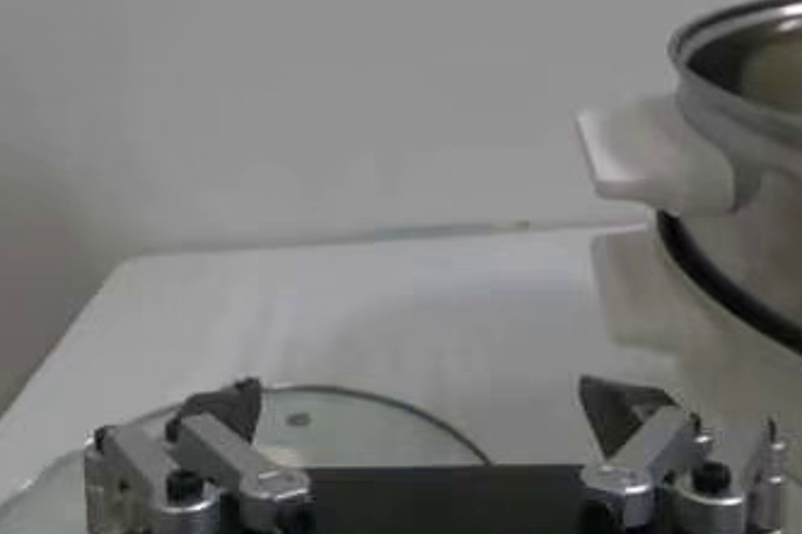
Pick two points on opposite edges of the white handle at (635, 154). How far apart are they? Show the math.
Actual size ≈ 4.9 cm
Opposite edges: (585, 154), (725, 154)
Apparent size = 725 − 585 = 140 px
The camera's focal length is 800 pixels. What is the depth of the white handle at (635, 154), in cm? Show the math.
Distance from the camera = focal length × actual size ÷ apparent size = 800 × 4.9 ÷ 140 = 28.0 cm
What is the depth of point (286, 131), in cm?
66.7
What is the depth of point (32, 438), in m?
0.485
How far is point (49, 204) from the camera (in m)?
0.703
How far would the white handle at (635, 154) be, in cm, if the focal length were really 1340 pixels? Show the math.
Distance from the camera = focal length × actual size ÷ apparent size = 1340 × 4.9 ÷ 140 = 46.9 cm
